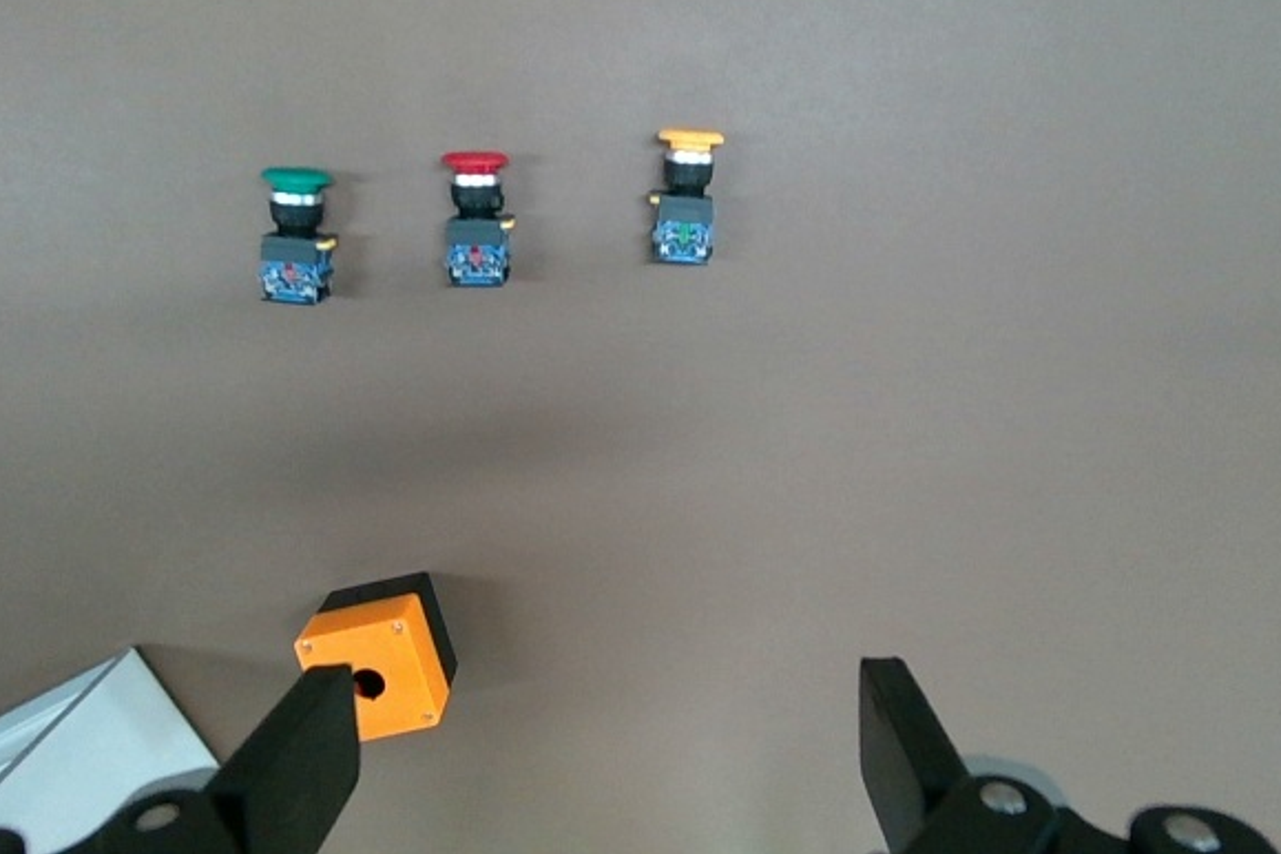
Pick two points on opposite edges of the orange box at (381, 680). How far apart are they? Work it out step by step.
Actual span: about 9.6 cm
Edge pixels: (358, 588), (395, 734)
Apparent span = sqrt((395 - 358)^2 + (734 - 588)^2) = 151 px
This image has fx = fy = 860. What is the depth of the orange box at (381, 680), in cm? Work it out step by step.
Depth = focal length * actual span / apparent span = 860 * 9.6 / 151 = 54.7 cm
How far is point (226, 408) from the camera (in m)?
0.550
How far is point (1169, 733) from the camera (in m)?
0.634
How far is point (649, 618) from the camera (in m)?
0.596
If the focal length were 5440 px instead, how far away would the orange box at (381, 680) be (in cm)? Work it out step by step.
Depth = focal length * actual span / apparent span = 5440 * 9.6 / 151 = 345.9 cm
